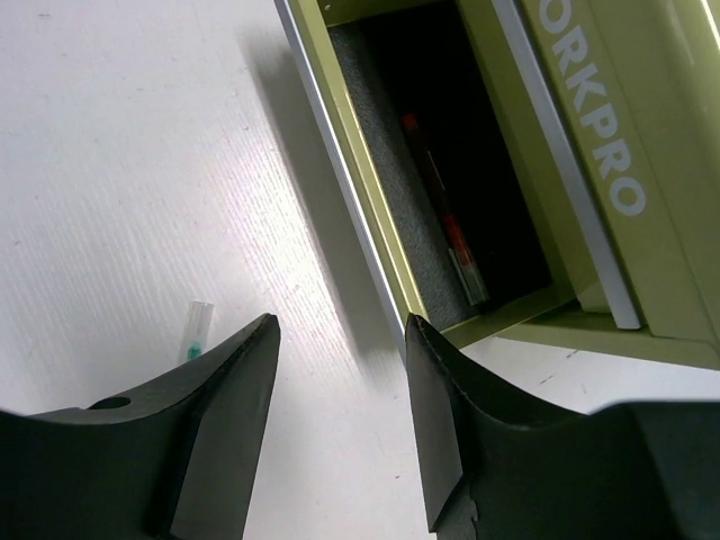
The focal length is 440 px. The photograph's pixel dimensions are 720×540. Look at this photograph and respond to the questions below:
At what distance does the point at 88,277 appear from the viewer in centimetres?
27.4

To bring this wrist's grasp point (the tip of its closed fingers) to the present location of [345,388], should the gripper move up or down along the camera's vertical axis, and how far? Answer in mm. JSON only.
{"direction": "down", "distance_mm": 63}

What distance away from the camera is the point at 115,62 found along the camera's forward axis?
0.284m

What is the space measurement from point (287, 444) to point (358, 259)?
5.44 inches

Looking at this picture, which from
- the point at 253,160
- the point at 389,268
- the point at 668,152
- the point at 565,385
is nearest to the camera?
the point at 668,152

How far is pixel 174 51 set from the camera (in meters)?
0.294

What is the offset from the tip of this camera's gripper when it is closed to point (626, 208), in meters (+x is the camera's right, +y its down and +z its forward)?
(0.123, -0.046, 0.042)

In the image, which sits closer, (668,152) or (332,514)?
(668,152)

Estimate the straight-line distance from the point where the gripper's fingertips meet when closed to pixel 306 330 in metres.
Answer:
0.163

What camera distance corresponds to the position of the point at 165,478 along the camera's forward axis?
0.066 metres

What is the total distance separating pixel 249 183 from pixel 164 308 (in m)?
0.100

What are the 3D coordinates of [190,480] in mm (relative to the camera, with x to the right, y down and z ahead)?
(-29, 35, 75)

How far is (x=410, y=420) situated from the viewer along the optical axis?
32.5 centimetres

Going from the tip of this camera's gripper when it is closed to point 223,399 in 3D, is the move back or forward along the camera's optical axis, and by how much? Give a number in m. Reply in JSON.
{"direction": "back", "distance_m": 0.057}

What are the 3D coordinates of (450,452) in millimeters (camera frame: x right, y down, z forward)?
(17, 34, 84)

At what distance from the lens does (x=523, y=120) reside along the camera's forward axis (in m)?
0.248

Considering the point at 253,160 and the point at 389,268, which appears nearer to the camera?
the point at 389,268

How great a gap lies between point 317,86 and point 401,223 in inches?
4.28

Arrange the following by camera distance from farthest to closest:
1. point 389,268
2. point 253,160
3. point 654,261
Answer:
point 253,160 → point 389,268 → point 654,261

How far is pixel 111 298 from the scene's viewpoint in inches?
10.91

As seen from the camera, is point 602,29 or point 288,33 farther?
point 288,33

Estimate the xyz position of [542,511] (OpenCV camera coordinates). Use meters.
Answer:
(0.021, 0.027, 0.051)

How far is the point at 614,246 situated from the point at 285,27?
0.690ft

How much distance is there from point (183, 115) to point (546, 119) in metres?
0.226

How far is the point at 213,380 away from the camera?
9.0 centimetres

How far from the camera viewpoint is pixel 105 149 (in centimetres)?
28.0

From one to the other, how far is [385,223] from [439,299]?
0.094 m
